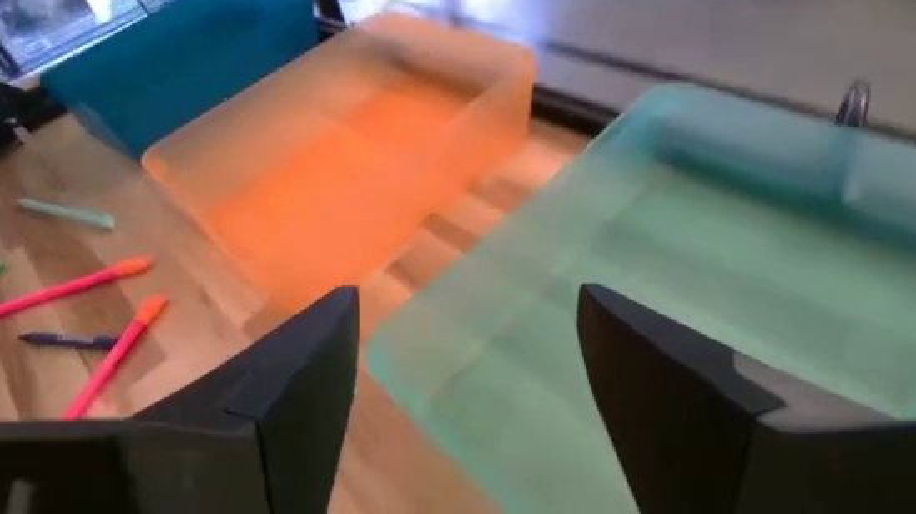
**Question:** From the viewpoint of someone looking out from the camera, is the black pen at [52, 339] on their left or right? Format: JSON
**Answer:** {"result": "left"}

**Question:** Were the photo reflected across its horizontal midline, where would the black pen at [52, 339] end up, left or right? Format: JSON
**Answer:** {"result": "left"}

